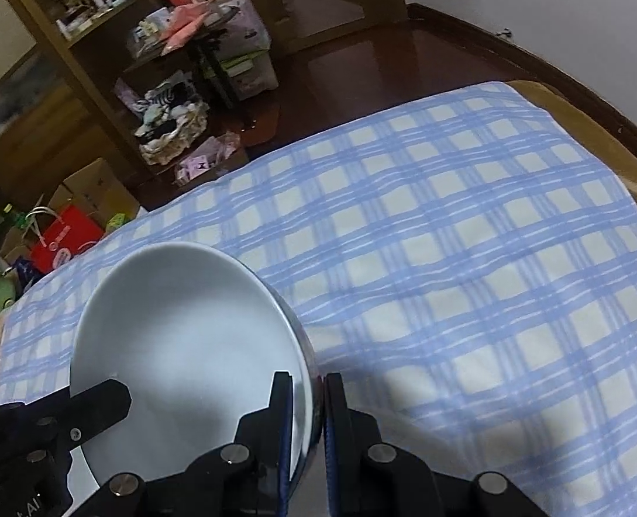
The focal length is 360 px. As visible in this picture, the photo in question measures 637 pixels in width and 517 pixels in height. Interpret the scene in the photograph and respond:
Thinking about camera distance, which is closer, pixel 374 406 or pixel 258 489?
pixel 258 489

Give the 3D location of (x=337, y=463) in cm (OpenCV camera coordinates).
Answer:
(0.5, 4.8, 7.5)

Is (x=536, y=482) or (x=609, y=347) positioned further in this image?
(x=609, y=347)

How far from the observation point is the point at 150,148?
45.11 inches

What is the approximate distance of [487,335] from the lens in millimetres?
231

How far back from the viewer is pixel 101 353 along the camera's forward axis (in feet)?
0.44

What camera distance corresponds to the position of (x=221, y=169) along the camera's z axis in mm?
1100

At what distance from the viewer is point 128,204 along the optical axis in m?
1.20

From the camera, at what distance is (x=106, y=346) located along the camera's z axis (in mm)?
137

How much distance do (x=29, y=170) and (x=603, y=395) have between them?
5.857 ft

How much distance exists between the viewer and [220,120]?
1371 millimetres

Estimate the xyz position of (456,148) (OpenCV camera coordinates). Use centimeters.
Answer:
(14.3, -11.7, 34.5)

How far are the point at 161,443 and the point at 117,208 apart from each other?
121.6 centimetres

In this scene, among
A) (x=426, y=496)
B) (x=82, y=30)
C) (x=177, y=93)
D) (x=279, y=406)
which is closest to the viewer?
(x=426, y=496)

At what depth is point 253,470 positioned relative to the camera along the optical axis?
0.232 feet

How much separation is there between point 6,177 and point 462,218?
1722 millimetres

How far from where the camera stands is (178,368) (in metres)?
0.15

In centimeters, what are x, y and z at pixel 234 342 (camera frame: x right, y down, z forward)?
(-3.5, 3.5, 14.6)

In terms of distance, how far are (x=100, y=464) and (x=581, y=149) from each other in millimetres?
477

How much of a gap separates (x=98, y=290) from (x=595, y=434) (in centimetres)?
30.2

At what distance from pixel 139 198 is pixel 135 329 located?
134.5 centimetres

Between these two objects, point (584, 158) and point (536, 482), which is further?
point (584, 158)

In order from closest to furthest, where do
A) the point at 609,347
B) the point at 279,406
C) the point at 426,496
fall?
1. the point at 426,496
2. the point at 279,406
3. the point at 609,347
